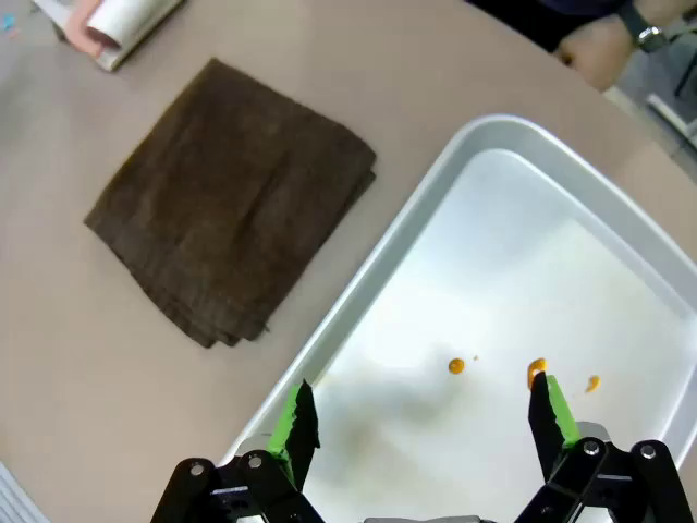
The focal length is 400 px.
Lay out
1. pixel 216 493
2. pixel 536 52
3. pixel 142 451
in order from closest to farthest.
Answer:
pixel 216 493, pixel 142 451, pixel 536 52

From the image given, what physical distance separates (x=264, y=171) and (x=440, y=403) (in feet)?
0.613

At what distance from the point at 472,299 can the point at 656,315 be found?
6.36 inches

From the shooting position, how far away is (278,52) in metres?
0.279

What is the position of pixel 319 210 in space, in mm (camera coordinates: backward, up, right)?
(-248, 39, -15)

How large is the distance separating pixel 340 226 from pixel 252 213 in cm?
5.7

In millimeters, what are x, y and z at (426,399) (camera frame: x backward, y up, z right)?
(-235, -78, 52)

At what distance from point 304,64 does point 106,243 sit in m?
0.197

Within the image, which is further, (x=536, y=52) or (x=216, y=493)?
(x=536, y=52)

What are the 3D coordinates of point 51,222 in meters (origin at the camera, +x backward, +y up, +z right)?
(-0.261, 0.041, -0.236)

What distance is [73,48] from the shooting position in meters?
0.292

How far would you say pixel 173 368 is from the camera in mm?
241

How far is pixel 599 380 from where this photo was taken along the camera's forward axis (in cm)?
23.4

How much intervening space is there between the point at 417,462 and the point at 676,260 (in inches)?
9.89

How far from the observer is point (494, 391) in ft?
0.771

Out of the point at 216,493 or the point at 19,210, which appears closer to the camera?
the point at 216,493

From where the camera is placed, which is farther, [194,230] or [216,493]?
[194,230]

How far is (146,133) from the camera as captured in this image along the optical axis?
0.270m

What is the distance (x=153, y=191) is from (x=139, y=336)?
100mm

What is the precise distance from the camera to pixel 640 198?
0.256 meters

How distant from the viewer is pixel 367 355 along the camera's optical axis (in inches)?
9.45

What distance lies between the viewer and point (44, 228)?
260mm

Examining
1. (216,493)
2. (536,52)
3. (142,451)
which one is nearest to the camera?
(216,493)
